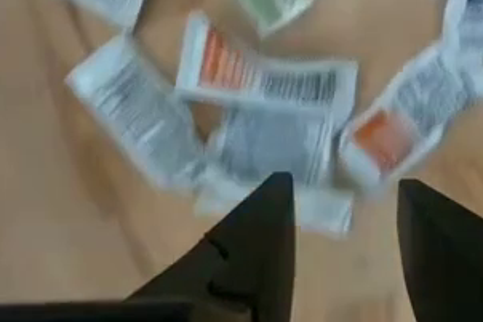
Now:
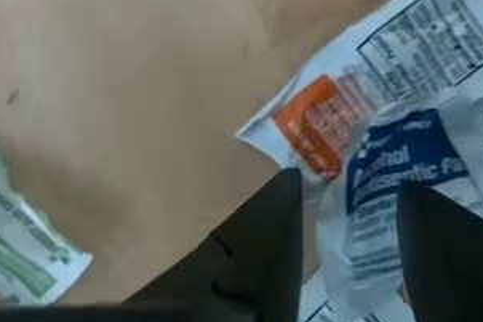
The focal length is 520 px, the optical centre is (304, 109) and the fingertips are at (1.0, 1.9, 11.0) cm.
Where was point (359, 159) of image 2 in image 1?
out of view
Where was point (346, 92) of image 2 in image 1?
out of view
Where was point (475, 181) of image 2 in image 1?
out of view
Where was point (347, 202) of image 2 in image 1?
out of view
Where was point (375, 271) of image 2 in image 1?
[472, 46]
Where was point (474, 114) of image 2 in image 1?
out of view
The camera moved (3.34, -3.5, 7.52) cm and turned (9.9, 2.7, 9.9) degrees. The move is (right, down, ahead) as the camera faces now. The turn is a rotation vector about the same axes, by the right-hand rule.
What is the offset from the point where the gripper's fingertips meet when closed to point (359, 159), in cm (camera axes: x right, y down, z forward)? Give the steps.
Match in image 1: out of view, so can't triangulate
Depth: about 10.8 cm
Right of the camera = (x - centre x) * depth / focal length = (359 - 304) * 10.8 / 520 = 1.1 cm
Down from the camera = (y - centre y) * depth / focal length = (159 - 109) * 10.8 / 520 = 1.0 cm
From the fingertips = (right, down, depth) - fingertips = (1.1, 1.0, 10.8) - (1.0, 1.9, 11.0) = (0.1, -0.9, -0.2) cm
Would closing now pinch that exact spot? yes
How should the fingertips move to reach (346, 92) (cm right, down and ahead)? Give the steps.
Match in image 1: out of view, so can't triangulate
Depth: about 10.7 cm
Right of the camera = (x - centre x) * depth / focal length = (346 - 304) * 10.7 / 520 = 0.9 cm
Down from the camera = (y - centre y) * depth / focal length = (92 - 109) * 10.7 / 520 = -0.3 cm
From the fingertips = (right, down, depth) - fingertips = (0.9, -0.3, 10.7) - (1.0, 1.9, 11.0) = (-0.1, -2.2, -0.3) cm
Would closing now pinch that exact spot? no
